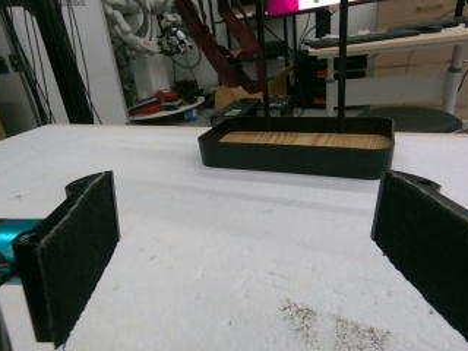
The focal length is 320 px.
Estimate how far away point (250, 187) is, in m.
0.301
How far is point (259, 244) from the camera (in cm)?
22.4
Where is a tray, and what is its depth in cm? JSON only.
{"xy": [350, 154], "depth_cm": 28.2}
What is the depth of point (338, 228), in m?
0.228
